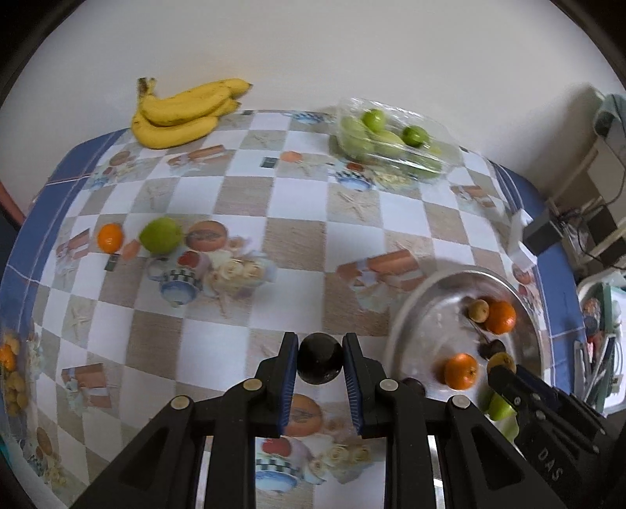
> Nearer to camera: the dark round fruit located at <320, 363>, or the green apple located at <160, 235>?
the dark round fruit
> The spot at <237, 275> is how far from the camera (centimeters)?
23.2 cm
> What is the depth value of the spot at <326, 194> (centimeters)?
28.4 cm
